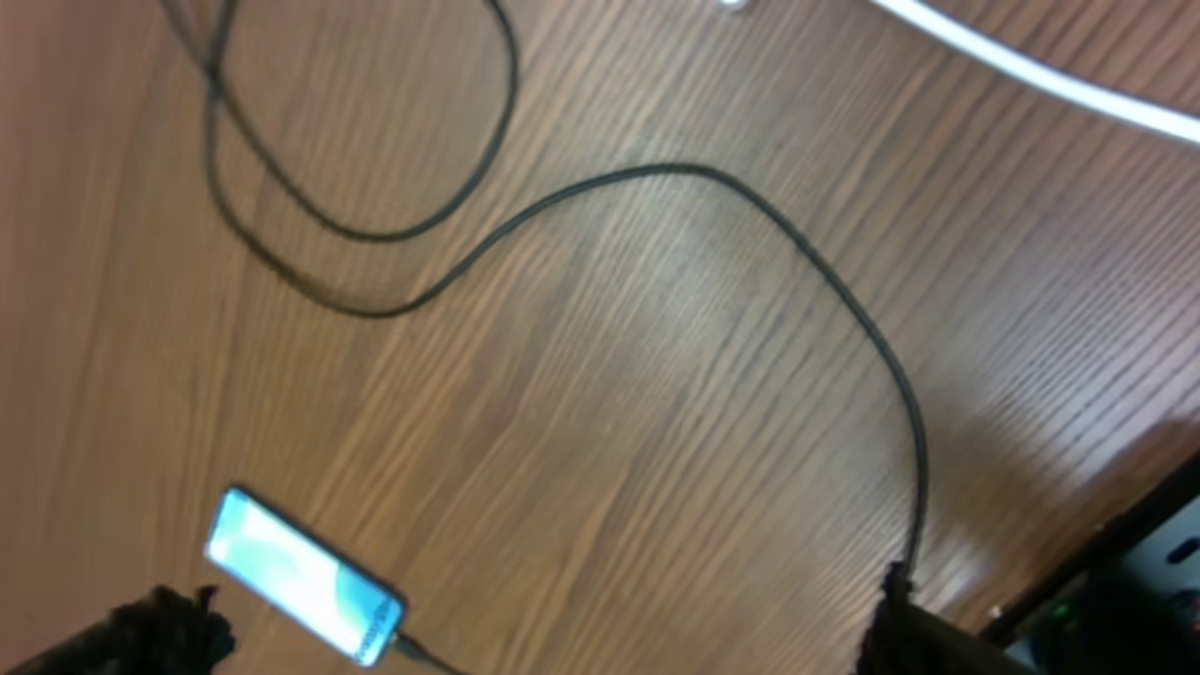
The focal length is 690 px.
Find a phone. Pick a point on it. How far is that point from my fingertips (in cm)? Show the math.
Where the fingertips would meet: at (538, 630), depth ~ 9.5 cm
Phone: at (331, 595), depth ~ 50.1 cm
Forward = object depth - fingertip depth = 50.1 - 9.5 = 40.6 cm
Right of the fingertips ~ -15.2 cm
Down from the fingertips ~ 12.4 cm
Total distance = sqrt(forward**2 + right**2 + down**2) = sqrt(40.6**2 + (-15.2)**2 + 12.4**2) = 45.1 cm
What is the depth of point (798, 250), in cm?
33.7
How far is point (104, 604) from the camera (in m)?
0.601
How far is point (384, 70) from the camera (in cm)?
37.2
